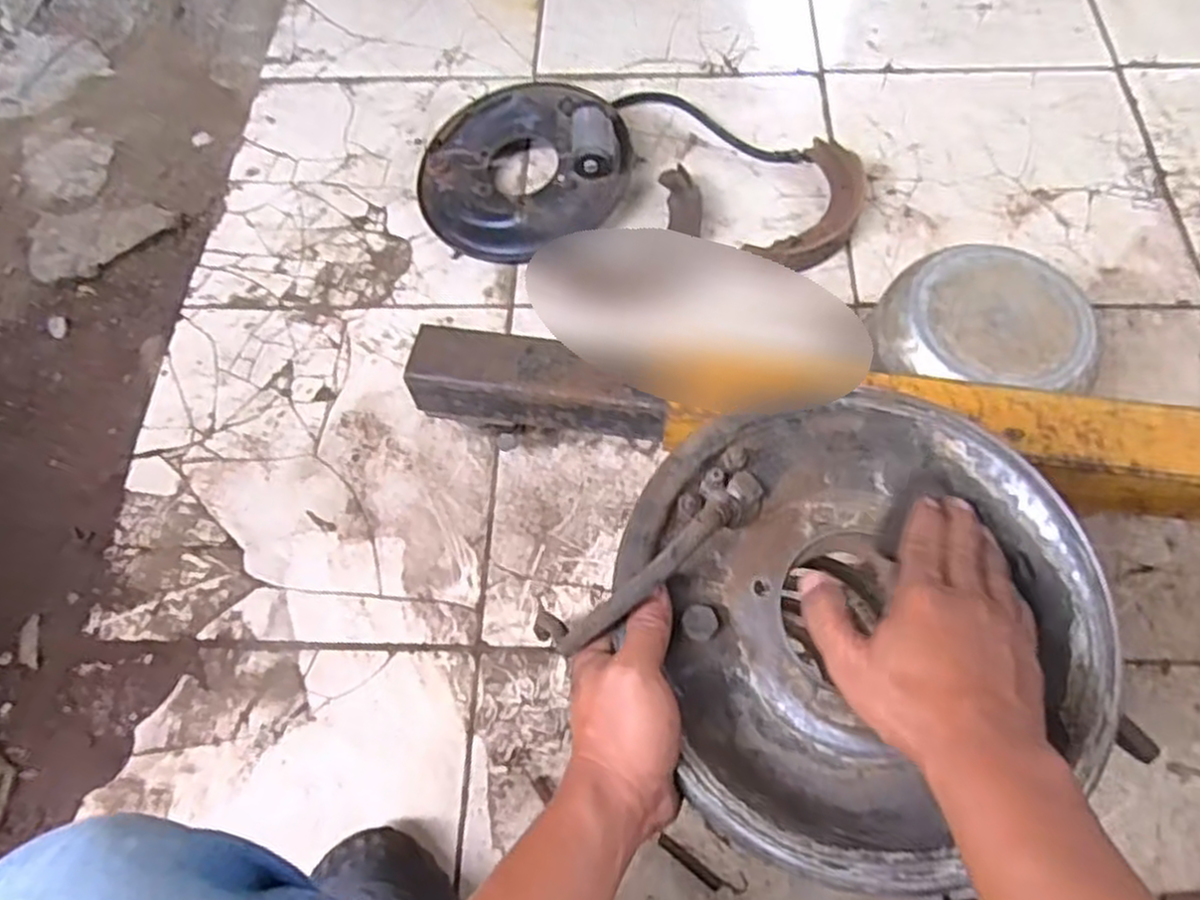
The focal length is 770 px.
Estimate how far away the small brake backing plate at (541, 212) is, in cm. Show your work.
Opposite edges: (418, 169), (631, 169)
True span parallel to the image plane: about 26.8 cm
Span in the image = 631 - 418 = 213 px
Depth = focal length * true span / span in the image = 770 * 26.8 / 213 = 96.9 cm
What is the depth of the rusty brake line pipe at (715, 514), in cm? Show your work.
Opposite edges: (549, 640), (754, 475)
True span parallel to the image plane: about 14.3 cm
Span in the image = sqrt((754 - 549)^2 + (640 - 475)^2) = 263 px
Depth = focal length * true span / span in the image = 770 * 14.3 / 263 = 41.9 cm
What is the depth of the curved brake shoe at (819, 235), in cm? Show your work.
Opposite edges: (854, 153), (780, 264)
True span parallel to the image plane: about 16.4 cm
Span in the image = sqrt((854 - 780)^2 + (264 - 153)^2) = 133 px
Depth = focal length * true span / span in the image = 770 * 16.4 / 133 = 94.9 cm
